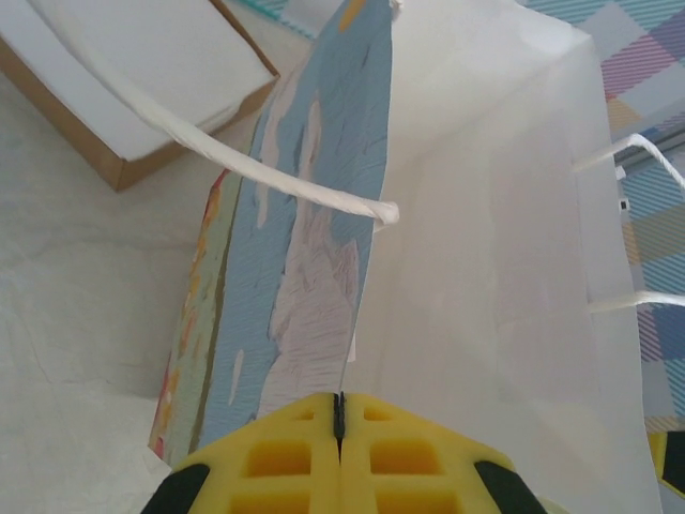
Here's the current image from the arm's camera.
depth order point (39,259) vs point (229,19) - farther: point (229,19)
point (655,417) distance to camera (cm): 68.9
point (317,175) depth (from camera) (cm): 13.9
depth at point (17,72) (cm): 34.6
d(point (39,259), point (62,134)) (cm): 11.8
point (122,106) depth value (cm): 35.7
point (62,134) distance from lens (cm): 37.4
